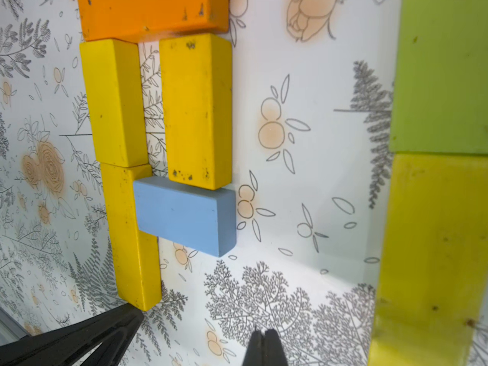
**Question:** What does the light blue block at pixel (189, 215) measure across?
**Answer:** 1.2 in.

